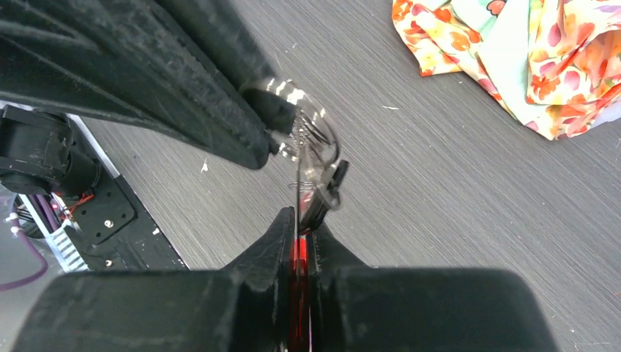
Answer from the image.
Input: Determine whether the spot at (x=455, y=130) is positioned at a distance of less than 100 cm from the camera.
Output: Yes.
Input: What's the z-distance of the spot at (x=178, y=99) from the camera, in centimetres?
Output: 5.5 cm.
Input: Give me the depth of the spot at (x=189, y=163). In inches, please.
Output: 18.2 in.
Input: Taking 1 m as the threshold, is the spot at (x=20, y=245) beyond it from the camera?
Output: No.
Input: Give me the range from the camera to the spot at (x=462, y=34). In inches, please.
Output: 18.7 in.
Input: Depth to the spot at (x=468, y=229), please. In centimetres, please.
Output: 43.5 cm.
